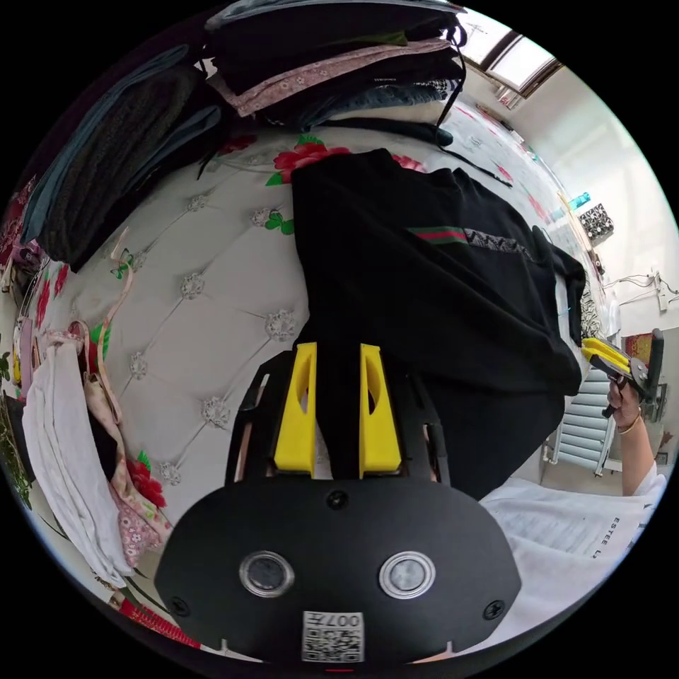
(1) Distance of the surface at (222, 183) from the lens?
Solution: It's 20 cm away.
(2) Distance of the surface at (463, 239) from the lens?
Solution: It's 24 cm away.
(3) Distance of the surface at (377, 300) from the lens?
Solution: It's 20 cm away.
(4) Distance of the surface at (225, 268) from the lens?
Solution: It's 19 cm away.
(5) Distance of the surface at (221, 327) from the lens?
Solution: It's 19 cm away.
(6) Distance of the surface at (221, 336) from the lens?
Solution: It's 19 cm away.
